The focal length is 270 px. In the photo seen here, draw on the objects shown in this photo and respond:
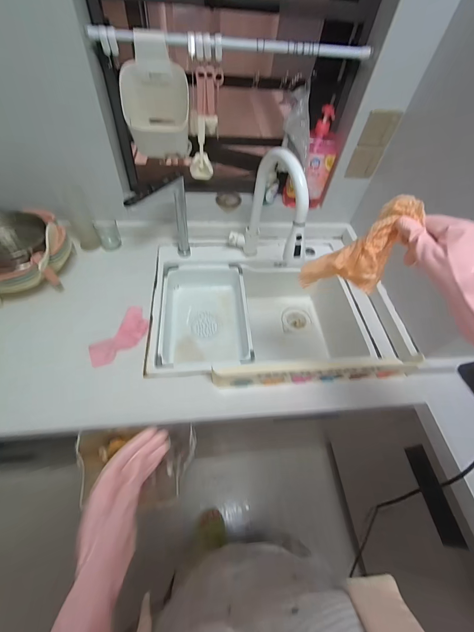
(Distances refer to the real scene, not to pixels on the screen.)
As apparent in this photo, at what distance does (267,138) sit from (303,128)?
9.6cm

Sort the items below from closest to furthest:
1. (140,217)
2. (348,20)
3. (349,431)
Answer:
(348,20) → (140,217) → (349,431)

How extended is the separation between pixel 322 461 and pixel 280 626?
1.113 m

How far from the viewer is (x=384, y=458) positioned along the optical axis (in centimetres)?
100.4

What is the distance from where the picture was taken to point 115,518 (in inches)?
12.81

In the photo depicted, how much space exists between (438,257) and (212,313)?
27.40 inches

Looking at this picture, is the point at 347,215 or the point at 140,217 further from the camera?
the point at 347,215

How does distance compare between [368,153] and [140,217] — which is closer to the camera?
[368,153]

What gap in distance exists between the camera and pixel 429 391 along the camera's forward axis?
66.0 centimetres

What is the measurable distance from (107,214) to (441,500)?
1166 mm

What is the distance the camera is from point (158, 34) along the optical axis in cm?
51.4

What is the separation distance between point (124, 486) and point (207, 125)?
0.776m

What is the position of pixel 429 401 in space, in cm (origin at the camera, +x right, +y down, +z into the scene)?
(44.3, 19.0, 66.2)

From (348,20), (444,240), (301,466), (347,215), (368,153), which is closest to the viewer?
(444,240)

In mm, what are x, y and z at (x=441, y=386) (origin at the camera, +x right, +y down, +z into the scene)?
(454, 151, 634)

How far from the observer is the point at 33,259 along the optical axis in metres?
0.666

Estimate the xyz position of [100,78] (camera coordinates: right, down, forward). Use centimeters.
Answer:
(-31.7, -55.3, 58.0)

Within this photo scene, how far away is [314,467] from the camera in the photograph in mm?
1263

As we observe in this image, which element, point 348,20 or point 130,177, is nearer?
point 348,20

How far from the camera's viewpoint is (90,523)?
1.102 feet

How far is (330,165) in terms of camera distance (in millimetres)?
767

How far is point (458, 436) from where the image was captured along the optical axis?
23.98 inches
